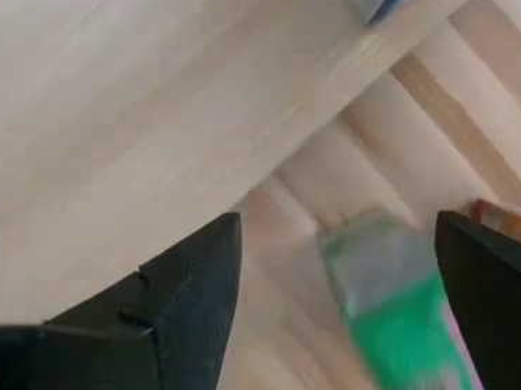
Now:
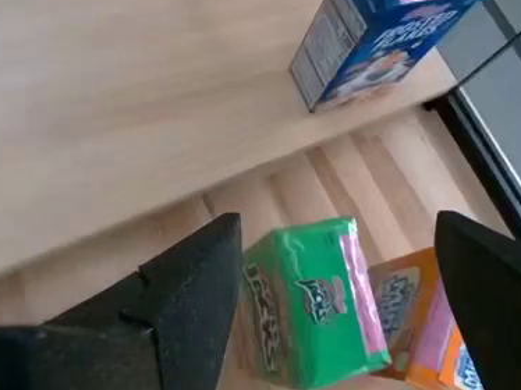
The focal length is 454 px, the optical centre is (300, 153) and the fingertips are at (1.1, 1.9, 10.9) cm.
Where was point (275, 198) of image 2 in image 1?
[356, 138]
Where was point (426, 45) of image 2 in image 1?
out of view
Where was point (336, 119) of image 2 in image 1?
[409, 23]
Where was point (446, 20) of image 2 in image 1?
out of view
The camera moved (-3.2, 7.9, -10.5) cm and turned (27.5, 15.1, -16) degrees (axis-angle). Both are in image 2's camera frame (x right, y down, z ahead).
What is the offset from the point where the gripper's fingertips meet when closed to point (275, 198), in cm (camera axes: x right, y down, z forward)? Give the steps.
In image 1: (356, 138)
Lens distortion: small
Corrected for the turn = (356, 138) rotated by (-27.5, -15.1, 16) degrees = (203, 370)
Shift in y = 370 - 198 = 172 px
Pixels from centre = 370 - 153 = 217 px
Depth = (focal length * move down - pixels from centre * move ahead) / shift = (454 * 7.9 - 217 * (-10.5)) / 172 = (3586.6 - (-2278.5)) / 172 = 5865.1 / 172 = 34.1 cm
Right of the camera = (x - centre x) * depth / focal length = (275 - 300) * 34.1 / 454 = -1.9 cm
Down from the camera = (y - centre y) * depth / focal length = (198 - 153) * 34.1 / 454 = 3.4 cm
Offset = (right, down, depth) - fingertips = (-1.9, 3.4, 34.1) - (1.1, 1.9, 10.9) = (-3.0, 1.5, 23.2) cm
Between the fingers? no
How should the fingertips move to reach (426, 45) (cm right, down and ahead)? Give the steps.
In image 1: out of view, so can't triangulate
Depth ~ 28.9 cm
Right of the camera = (x - centre x) * depth / focal length = (426 - 300) * 28.9 / 454 = 8.0 cm
Down from the camera = (y - centre y) * depth / focal length = (45 - 153) * 28.9 / 454 = -6.9 cm
Offset = (right, down, depth) - fingertips = (8.0, -6.9, 28.9) - (1.1, 1.9, 10.9) = (6.9, -8.8, 18.0) cm
Between the fingers? no
